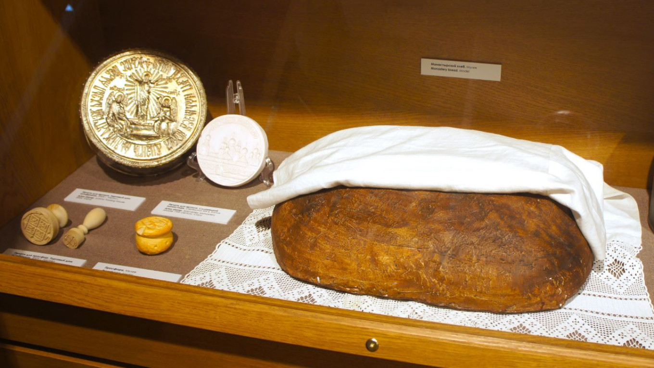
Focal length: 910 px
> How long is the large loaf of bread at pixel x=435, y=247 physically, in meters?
Roughly 0.344 metres
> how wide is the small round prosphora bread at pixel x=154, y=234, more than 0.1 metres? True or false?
False
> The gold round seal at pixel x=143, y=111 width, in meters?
Roughly 0.169 metres
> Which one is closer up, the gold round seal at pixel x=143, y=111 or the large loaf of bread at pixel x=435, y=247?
The large loaf of bread
